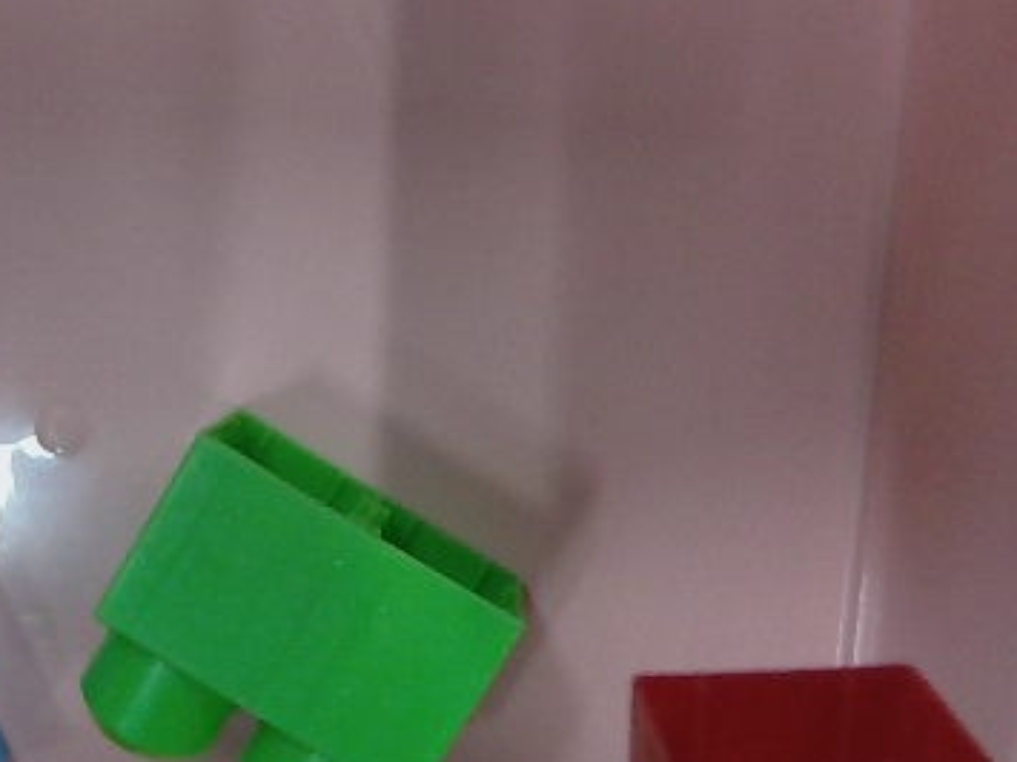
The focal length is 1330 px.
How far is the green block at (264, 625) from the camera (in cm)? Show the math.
Physical span ≈ 6.3 cm
Endpoints: (133, 547), (453, 739)
Apparent span = √((453 − 133)² + (739 − 547)²) = 373 px
Distance = focal length × physical span ÷ apparent span = 1330 × 6.3 ÷ 373 = 22.5 cm
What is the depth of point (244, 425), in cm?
24.8
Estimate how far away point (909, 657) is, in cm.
23.2
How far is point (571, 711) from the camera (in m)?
0.257
